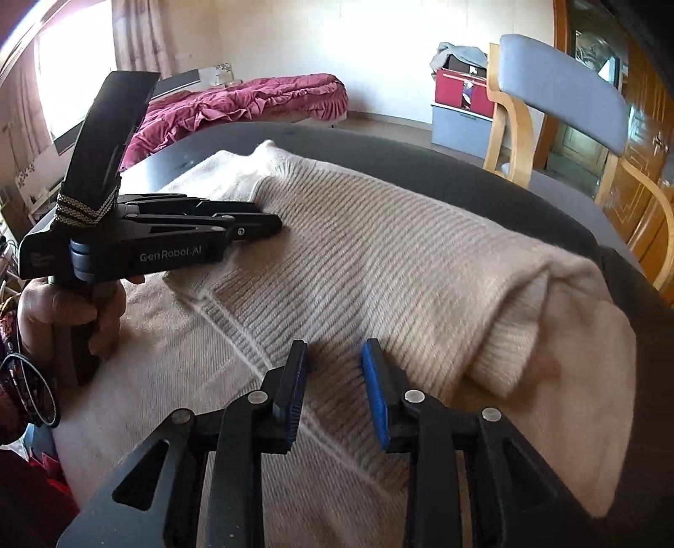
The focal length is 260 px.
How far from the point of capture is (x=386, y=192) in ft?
0.623

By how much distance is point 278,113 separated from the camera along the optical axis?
1.165 meters

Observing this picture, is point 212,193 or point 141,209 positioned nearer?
point 141,209

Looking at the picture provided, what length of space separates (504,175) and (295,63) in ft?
9.058

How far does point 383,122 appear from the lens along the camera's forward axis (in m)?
2.144

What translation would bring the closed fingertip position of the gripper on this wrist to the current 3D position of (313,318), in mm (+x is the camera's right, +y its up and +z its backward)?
(-10, 18, -3)

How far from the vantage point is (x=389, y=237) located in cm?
15.9

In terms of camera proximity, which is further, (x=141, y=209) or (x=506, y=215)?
(x=506, y=215)

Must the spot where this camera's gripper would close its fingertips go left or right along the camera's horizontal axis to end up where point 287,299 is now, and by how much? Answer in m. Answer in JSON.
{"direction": "left", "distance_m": 0.026}

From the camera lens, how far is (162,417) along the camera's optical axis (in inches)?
4.01

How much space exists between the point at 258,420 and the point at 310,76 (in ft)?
6.876

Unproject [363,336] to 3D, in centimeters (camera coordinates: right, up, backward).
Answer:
(1.6, -2.7, -12.5)

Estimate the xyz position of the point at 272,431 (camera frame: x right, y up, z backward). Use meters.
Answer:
(-0.018, -0.045, -0.067)

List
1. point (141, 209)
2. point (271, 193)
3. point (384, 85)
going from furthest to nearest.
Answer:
point (384, 85)
point (271, 193)
point (141, 209)

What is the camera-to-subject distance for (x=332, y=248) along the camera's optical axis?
6.21 inches

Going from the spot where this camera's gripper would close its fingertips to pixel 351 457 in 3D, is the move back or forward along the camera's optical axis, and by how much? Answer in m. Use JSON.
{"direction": "back", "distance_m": 0.037}

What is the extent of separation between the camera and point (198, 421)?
0.067m

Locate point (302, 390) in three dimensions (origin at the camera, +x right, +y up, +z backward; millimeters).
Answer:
(-11, -43, -95)

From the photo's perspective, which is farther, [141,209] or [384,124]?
[384,124]

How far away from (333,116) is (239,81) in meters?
2.086

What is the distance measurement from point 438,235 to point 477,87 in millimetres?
1926

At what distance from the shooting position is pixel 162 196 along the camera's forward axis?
0.166 meters

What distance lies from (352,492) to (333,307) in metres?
0.092

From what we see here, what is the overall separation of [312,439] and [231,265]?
0.117m

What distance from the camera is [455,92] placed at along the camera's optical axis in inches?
52.35

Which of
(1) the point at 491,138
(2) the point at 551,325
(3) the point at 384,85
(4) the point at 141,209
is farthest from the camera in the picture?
(3) the point at 384,85

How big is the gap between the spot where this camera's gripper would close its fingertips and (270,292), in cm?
5.0
